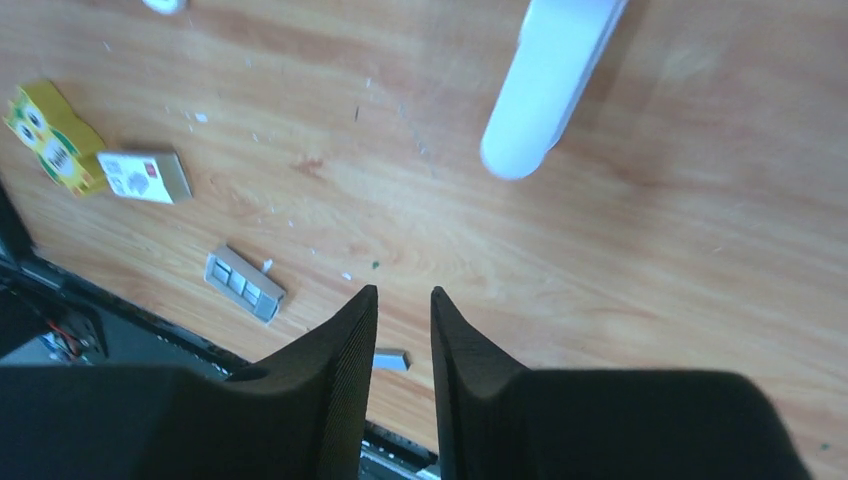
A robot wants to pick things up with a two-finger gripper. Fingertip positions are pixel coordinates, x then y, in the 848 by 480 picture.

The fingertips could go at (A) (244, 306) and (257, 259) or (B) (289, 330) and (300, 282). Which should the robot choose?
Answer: A

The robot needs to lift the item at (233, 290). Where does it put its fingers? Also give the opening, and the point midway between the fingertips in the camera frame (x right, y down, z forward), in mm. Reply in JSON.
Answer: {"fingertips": [[230, 305], [279, 262]], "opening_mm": 81, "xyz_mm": [-119, 34, 306]}

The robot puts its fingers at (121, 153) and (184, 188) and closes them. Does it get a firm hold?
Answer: No

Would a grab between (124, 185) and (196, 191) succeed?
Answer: Yes

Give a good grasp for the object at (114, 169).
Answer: [[135, 132], [164, 205]]

